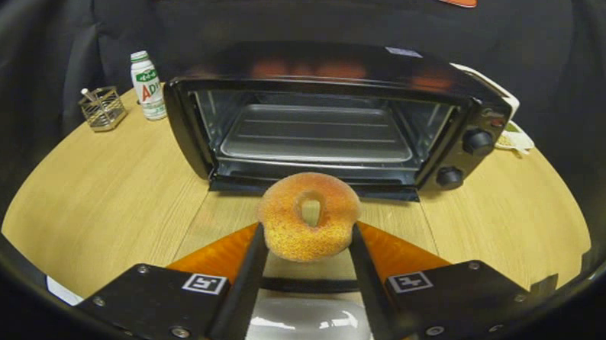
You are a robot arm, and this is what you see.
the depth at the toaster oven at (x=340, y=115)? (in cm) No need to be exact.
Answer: 40cm
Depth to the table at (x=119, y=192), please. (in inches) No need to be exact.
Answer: 13in
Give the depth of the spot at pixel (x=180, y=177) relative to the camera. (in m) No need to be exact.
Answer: 0.37m
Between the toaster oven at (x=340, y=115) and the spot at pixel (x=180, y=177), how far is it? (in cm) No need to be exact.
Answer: 29cm
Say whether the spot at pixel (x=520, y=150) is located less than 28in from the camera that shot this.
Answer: yep
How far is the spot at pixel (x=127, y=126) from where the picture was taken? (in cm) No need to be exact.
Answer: 48cm
